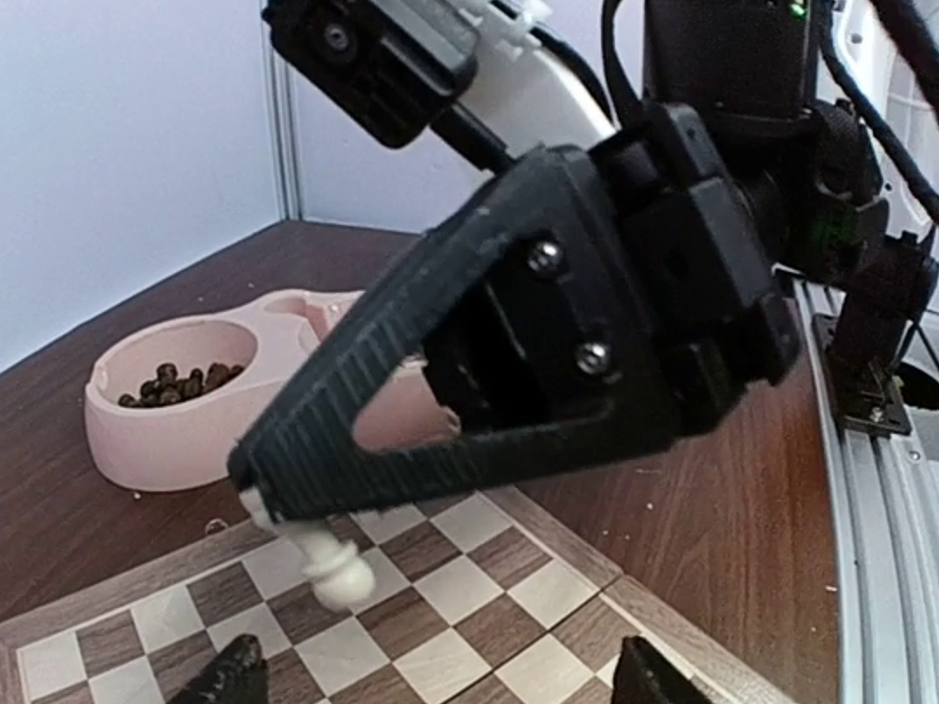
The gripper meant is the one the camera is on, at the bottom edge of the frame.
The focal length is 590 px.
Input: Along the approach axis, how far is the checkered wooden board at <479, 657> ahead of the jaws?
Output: 8.9cm
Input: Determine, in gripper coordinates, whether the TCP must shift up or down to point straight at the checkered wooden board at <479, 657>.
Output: down
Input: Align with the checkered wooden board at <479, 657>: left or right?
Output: right
